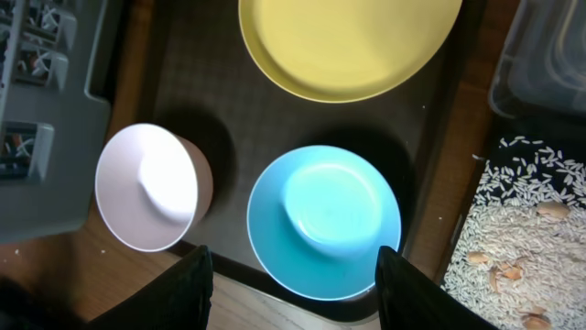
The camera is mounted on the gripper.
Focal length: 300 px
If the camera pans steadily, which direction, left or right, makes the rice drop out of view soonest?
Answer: Left.
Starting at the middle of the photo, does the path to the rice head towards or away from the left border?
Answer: Away from.
